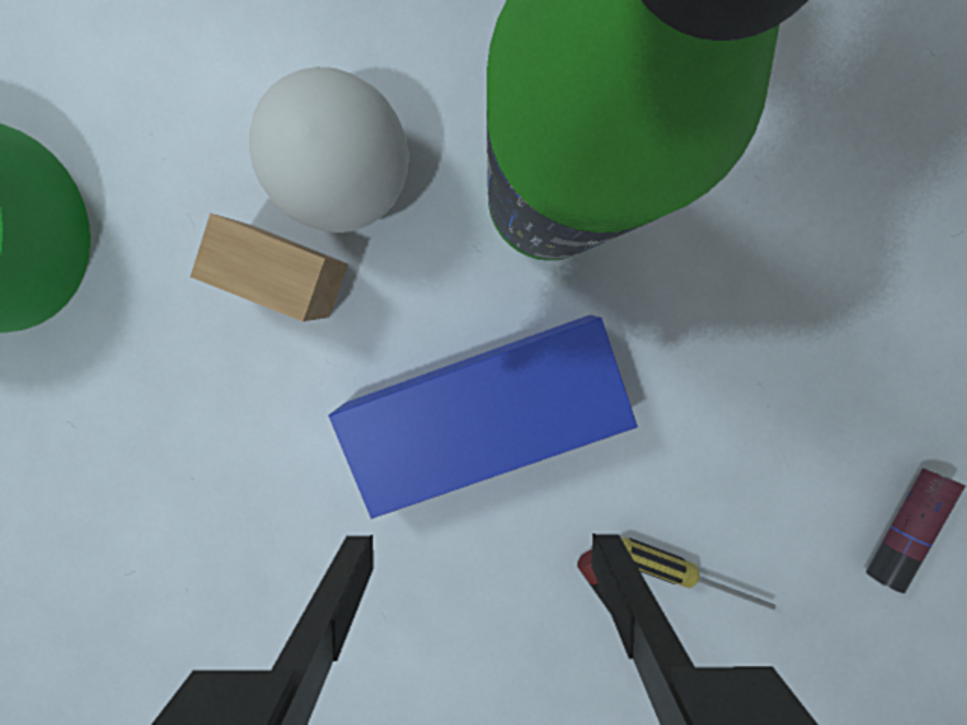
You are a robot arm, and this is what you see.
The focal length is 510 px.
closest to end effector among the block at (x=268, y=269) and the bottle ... The bottle.
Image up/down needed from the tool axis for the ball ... Up.
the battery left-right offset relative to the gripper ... Right 22.5 cm.
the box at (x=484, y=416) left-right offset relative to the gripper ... Right 0.1 cm.
